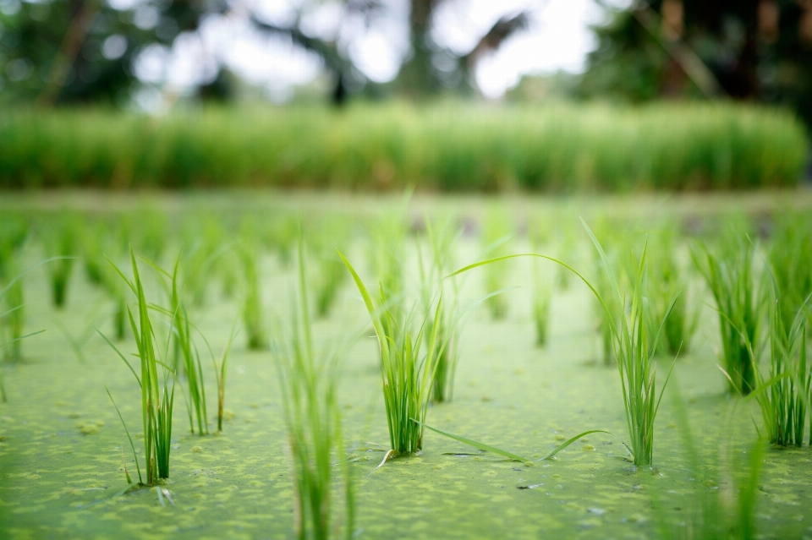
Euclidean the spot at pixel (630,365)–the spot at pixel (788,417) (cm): 21.7
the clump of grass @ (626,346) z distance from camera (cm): 99.2
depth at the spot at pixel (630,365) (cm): 100.3
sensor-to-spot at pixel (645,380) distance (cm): 99.9
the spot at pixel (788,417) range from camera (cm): 103.6
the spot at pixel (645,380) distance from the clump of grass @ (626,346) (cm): 4.8
